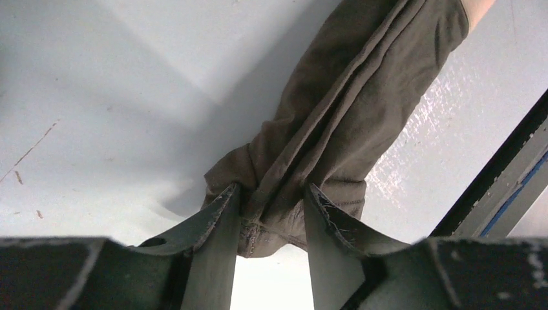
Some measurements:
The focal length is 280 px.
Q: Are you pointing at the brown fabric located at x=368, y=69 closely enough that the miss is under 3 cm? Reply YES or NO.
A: NO
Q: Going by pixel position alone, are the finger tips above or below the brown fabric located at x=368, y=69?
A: below
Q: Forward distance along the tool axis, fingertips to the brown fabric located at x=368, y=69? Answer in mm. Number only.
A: 51
